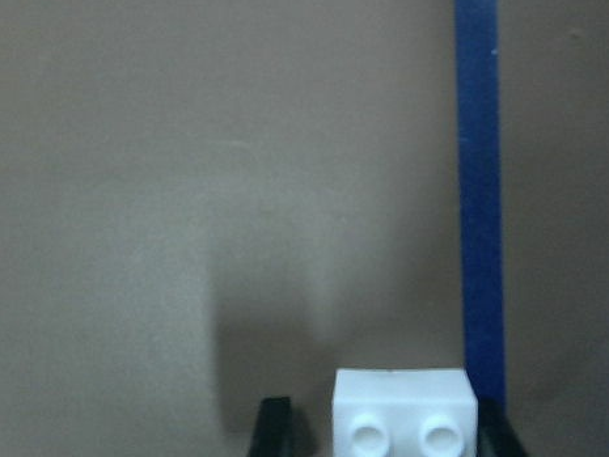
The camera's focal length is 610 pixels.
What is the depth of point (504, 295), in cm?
15.5
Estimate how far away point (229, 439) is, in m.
0.161
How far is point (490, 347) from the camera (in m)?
0.156
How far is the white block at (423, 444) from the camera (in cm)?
13.9
